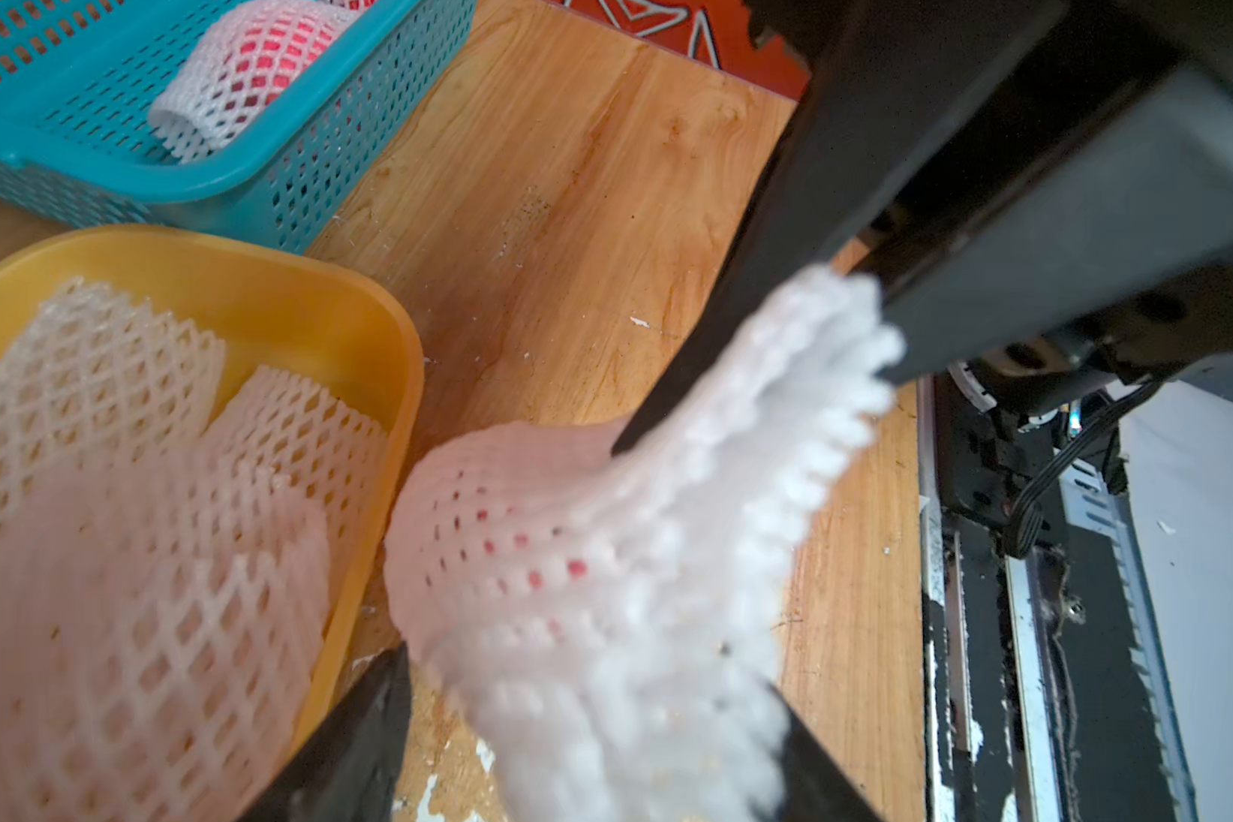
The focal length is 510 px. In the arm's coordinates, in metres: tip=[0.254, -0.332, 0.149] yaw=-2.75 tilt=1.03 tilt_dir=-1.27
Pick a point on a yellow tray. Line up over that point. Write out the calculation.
Yellow tray: at (301, 314)
Spot straight below the gripper: (512, 696)
Gap right in the picture ≈ -0.105 m
Gap up in the picture ≈ 0.137 m
Picture right, in the arm's axes = (cos(yaw), sin(yaw)) = (cos(-2.75), sin(-2.75)) = (-0.924, -0.382)
Picture up, in the arm's axes = (-sin(yaw), cos(yaw)) = (0.382, -0.924)
Move = gap right * picture right + gap up * picture up = -0.105 * (-0.924, -0.382) + 0.137 * (0.382, -0.924) = (0.149, -0.086) m
New position = tip + move = (0.254, -0.332) + (0.149, -0.086) = (0.403, -0.418) m
Length of the move = sqrt(0.149^2 + (-0.086)^2) = 0.172 m
Lined up to begin with (within 0.02 m)? 0.172 >= 0.02, so no
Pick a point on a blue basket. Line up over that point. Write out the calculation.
Blue basket: at (6, 61)
Spot straight below the gripper: (512, 696)
Gap right in the picture ≈ -0.311 m
Gap up in the picture ≈ 0.296 m
Picture right, in the arm's axes = (cos(yaw), sin(yaw)) = (cos(-2.75), sin(-2.75)) = (-0.924, -0.382)
Picture up, in the arm's axes = (-sin(yaw), cos(yaw)) = (0.382, -0.924)
Move = gap right * picture right + gap up * picture up = -0.311 * (-0.924, -0.382) + 0.296 * (0.382, -0.924) = (0.400, -0.155) m
New position = tip + move = (0.254, -0.332) + (0.400, -0.155) = (0.654, -0.487) m
Length of the move = sqrt(0.400^2 + (-0.155)^2) = 0.429 m
Lined up to begin with (within 0.02 m)? 0.429 >= 0.02, so no
